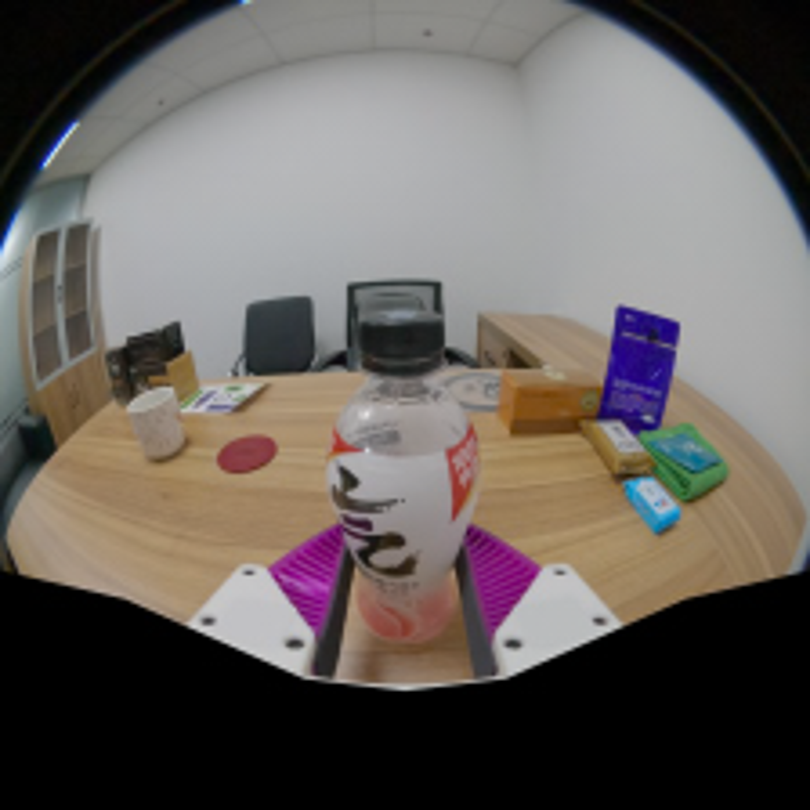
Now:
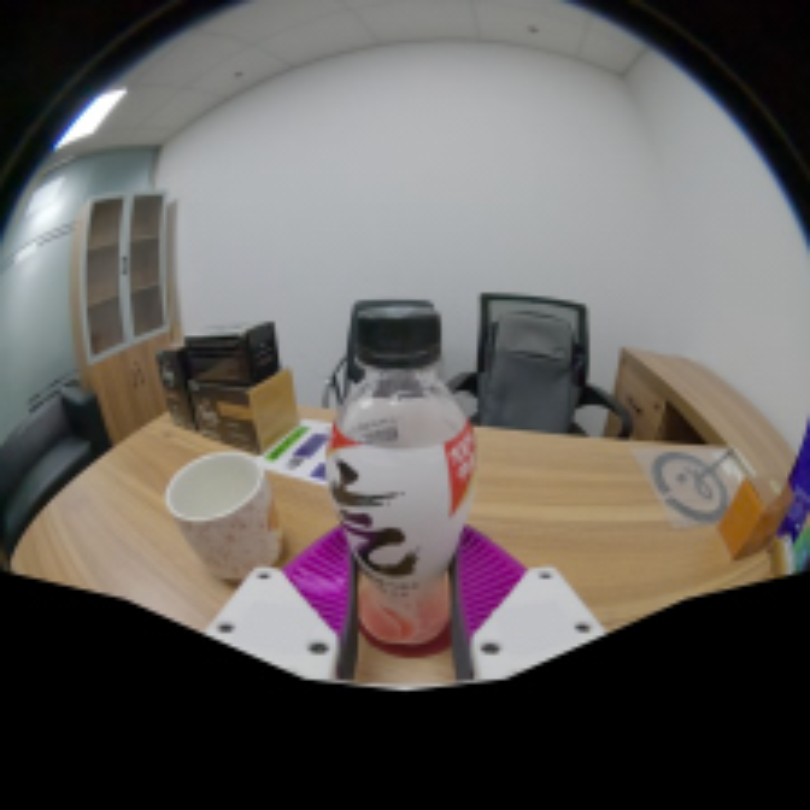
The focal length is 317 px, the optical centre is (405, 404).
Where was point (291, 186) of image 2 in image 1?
[194, 206]
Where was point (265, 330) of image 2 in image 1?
[175, 327]
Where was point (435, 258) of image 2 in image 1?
[314, 258]
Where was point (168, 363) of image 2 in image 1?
[114, 359]
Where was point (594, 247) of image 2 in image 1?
[458, 230]
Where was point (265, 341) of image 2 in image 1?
[175, 334]
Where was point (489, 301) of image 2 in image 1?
[355, 289]
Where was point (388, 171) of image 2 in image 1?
[275, 186]
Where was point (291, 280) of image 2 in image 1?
[195, 291]
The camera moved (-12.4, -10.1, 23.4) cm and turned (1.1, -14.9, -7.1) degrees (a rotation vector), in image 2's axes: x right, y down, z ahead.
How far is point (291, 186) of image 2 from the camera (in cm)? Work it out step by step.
Match in image 1: (194, 206)
Lens distortion: too large to triangulate
Depth by eye ~ 139.8 cm
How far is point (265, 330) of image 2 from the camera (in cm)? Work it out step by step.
Match in image 1: (175, 327)
Lens distortion: too large to triangulate
Depth by eye ~ 38.5 cm
